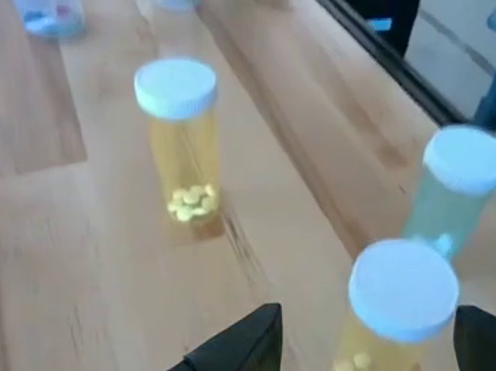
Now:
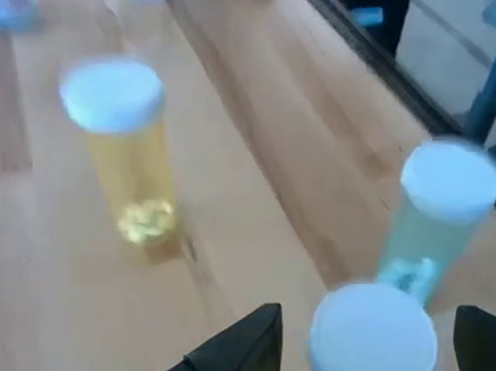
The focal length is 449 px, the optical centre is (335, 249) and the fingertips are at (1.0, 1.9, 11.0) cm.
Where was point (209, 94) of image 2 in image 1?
[239, 92]
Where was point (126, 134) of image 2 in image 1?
[185, 121]
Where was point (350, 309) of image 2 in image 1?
[382, 262]
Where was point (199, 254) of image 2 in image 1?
[239, 232]
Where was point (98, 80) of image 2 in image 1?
[165, 74]
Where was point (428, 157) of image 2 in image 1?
[446, 138]
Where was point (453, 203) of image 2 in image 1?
[469, 177]
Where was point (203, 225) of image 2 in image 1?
[241, 208]
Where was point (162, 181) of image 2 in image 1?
[209, 165]
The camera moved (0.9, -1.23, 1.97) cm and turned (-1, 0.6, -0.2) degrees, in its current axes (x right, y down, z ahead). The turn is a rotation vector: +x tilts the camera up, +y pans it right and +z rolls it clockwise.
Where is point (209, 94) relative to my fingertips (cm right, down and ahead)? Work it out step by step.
Match in image 1: (239, 92)
Lens distortion: small
Corrected for the turn = (239, 92) rotated by (1, -0.6, 0.2) degrees = (234, 82)
Disparity in x = 234 - 209 = 25 px
Pixels from centre = 234 - 335 = -101 px
Depth = (focal length × move right - pixels from centre × move ahead) / disparity = (449 × 0.9 - (-101) × 1.97) / 25 = (404.1 - (-198.97)) / 25 = 603.07 / 25 = 24.1 cm
Right of the camera = (x - centre x) × depth / focal length = (209 - 335) × 24.1 / 449 = -6.8 cm
Down from the camera = (y - centre y) × depth / focal length = (94 - 249) × 24.1 / 449 = -8.3 cm
Offset = (right, down, depth) - fingertips = (-6.8, -8.3, 24.1) - (1.0, 1.9, 11.0) = (-7.8, -10.2, 13.1) cm
Is that point where the fingertips would close? no
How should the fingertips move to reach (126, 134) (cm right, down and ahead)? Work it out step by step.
Match in image 1: (185, 121)
Lens distortion: small
Corrected for the turn = (185, 121) rotated by (1, -0.6, 0.2) degrees = (179, 111)
Disparity in x = 179 - 126 = 53 px
Pixels from centre = 179 - 335 = -156 px
Depth = (focal length × move right - pixels from centre × move ahead) / disparity = (449 × 0.9 - (-156) × 1.97) / 53 = (404.1 - (-307.32)) / 53 = 711.42 / 53 = 13.4 cm
Right of the camera = (x - centre x) × depth / focal length = (126 - 335) × 13.4 / 449 = -6.2 cm
Down from the camera = (y - centre y) × depth / focal length = (134 - 249) × 13.4 / 449 = -3.4 cm
Offset = (right, down, depth) - fingertips = (-6.2, -3.4, 13.4) - (1.0, 1.9, 11.0) = (-7.2, -5.3, 2.4) cm
Is that point where the fingertips would close? no
